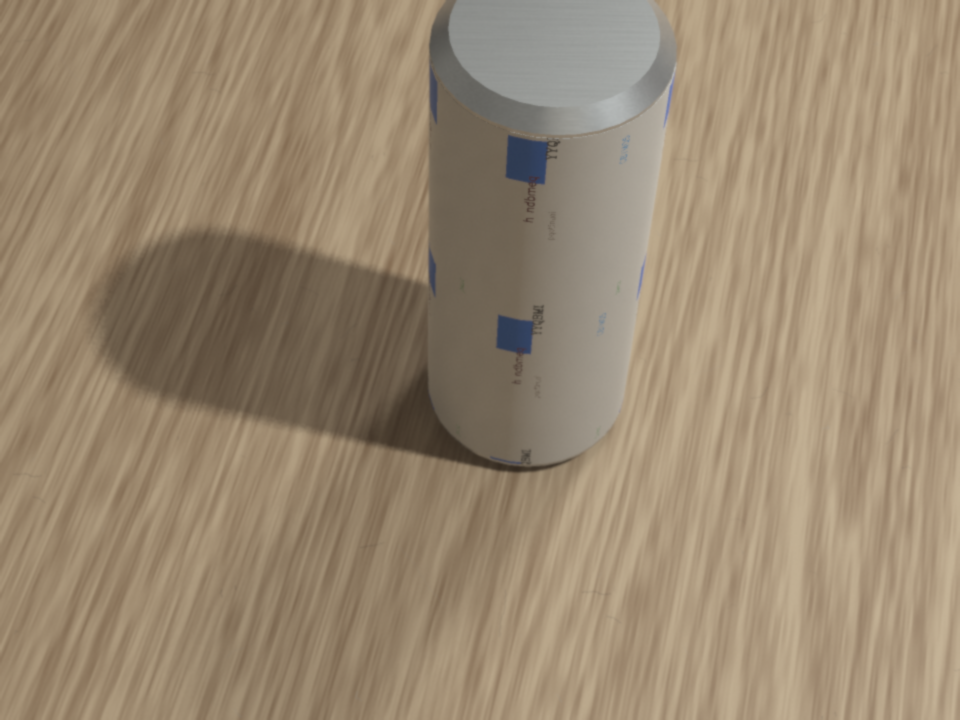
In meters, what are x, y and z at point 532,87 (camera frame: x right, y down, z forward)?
(0.011, -0.056, 0.370)

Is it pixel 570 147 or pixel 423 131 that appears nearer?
pixel 570 147

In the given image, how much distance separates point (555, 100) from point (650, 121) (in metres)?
0.023

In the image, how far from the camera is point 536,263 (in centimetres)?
40.2

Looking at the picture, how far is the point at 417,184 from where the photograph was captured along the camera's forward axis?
0.532m

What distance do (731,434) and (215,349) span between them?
0.143 metres

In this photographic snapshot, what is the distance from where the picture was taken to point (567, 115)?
36.8 cm

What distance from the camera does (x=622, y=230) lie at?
40.2 cm

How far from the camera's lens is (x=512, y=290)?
41.1 centimetres

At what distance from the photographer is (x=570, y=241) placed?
0.396 metres

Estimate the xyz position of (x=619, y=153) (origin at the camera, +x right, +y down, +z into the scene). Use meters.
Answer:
(0.029, -0.044, 0.378)

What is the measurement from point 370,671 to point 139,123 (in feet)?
0.646

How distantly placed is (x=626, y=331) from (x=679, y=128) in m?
0.125

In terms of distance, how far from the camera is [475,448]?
18.50 inches

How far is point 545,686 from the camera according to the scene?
17.23 inches

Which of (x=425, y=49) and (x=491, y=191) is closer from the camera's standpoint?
(x=491, y=191)

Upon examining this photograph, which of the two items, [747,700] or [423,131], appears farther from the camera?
[423,131]

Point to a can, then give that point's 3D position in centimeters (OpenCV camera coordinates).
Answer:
[540, 215], at (1.3, -3.1, 38.9)
